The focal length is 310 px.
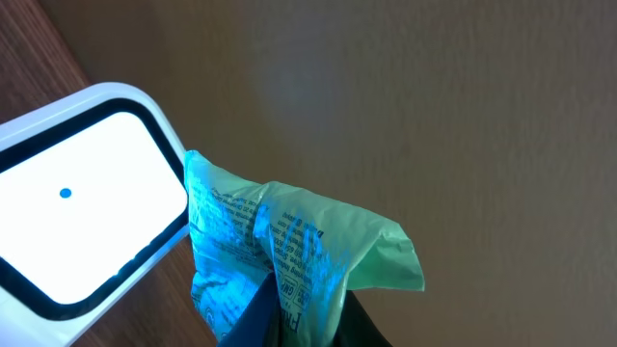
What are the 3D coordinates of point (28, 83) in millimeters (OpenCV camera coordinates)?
(-165, -53, 184)

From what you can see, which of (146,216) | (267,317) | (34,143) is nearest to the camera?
(267,317)

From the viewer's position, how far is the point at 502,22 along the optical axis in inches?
5.79

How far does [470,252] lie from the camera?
0.223m

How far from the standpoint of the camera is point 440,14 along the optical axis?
0.497ft

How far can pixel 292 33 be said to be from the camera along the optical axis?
171mm

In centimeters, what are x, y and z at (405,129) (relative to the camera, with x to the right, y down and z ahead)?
(5.9, -2.5, 18.6)

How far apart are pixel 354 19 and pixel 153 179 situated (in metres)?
0.131

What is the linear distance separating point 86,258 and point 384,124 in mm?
165

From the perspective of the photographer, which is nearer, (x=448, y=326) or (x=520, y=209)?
(x=520, y=209)

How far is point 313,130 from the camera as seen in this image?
0.200 metres

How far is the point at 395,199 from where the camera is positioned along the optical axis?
0.700ft

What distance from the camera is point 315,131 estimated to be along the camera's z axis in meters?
0.200

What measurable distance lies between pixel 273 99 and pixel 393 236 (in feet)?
0.454

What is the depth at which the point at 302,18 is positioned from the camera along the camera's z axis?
0.166m

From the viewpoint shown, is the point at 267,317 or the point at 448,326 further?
the point at 448,326

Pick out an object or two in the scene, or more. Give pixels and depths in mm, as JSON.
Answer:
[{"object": "scanner", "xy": [71, 224], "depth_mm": 129}]
